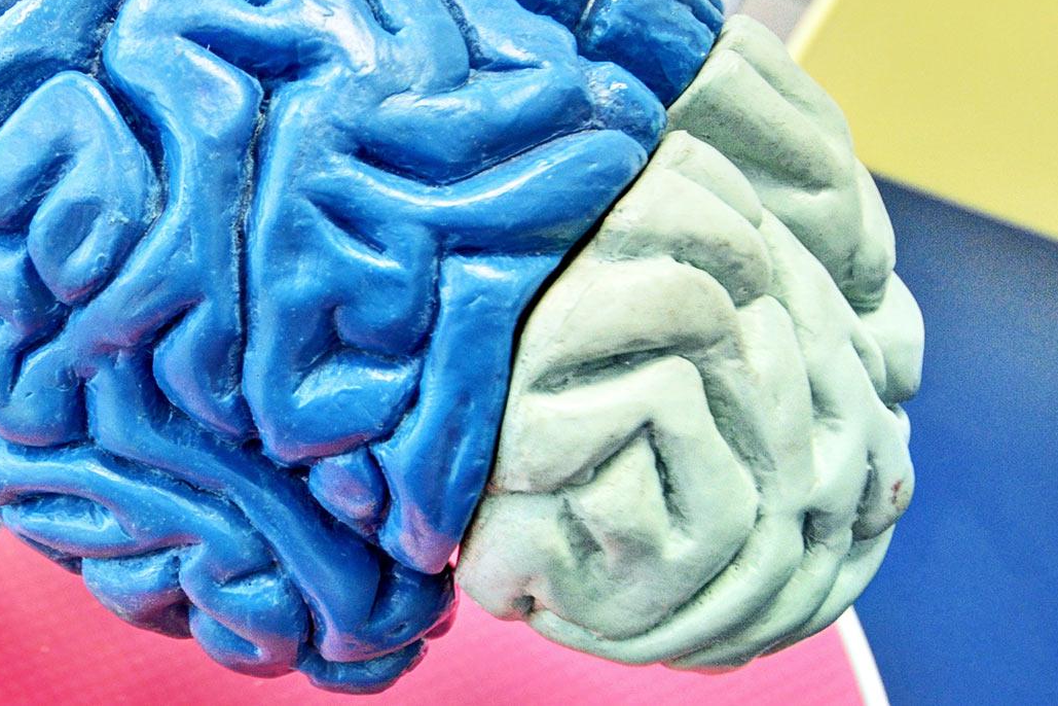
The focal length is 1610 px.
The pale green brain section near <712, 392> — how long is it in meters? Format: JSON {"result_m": 0.172}
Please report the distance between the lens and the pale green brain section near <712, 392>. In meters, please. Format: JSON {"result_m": 0.454}
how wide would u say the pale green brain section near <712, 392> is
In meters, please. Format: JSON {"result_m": 0.112}
